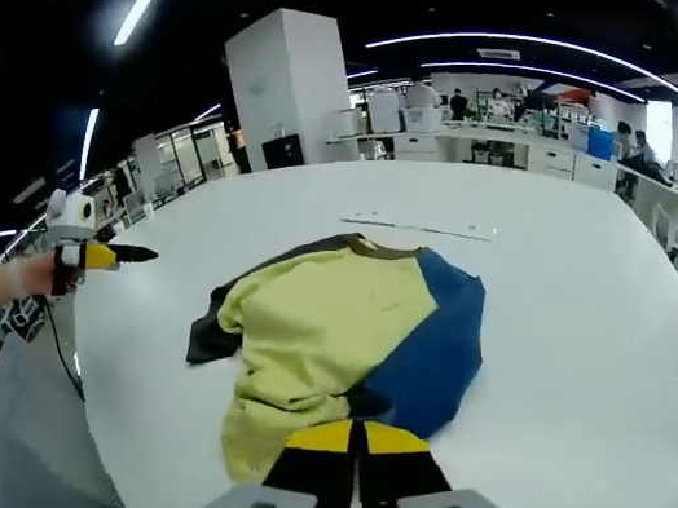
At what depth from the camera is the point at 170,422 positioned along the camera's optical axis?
20.5cm

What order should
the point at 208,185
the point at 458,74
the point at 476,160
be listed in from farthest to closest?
the point at 458,74, the point at 476,160, the point at 208,185

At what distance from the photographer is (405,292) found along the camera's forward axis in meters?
0.300

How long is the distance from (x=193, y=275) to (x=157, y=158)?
19.349 feet

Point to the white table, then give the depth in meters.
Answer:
(569, 287), 0.261 meters

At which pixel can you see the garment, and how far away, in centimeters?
(337, 339), 21.9 centimeters

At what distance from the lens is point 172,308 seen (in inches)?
15.57

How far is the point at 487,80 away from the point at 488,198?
19.374ft

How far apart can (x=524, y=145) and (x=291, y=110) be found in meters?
2.218

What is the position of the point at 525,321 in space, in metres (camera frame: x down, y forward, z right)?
(0.066, 0.236, 0.201)

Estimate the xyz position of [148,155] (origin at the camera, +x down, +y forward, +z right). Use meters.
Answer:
(-2.234, 4.452, -3.989)

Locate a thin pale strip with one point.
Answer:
[421,228]

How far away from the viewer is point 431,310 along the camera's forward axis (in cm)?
26.5

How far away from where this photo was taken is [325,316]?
248 mm

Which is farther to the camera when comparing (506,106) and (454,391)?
(506,106)

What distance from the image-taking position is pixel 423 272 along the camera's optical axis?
32.8 centimetres

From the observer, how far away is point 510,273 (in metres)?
0.311

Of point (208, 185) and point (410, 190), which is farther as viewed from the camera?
point (208, 185)

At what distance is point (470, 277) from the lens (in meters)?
0.310

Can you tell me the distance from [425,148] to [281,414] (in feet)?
7.698
